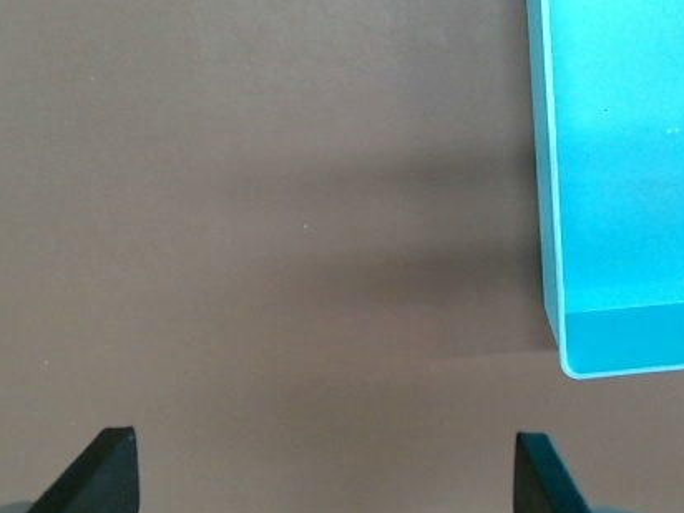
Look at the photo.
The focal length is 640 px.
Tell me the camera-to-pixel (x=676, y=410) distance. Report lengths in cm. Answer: Depth: 56.6 cm.
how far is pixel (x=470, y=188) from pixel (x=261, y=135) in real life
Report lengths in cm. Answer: About 18.0 cm.
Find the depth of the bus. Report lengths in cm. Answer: No bus in view, so I can't say.
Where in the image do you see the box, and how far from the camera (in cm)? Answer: (x=548, y=148), 43.4 cm
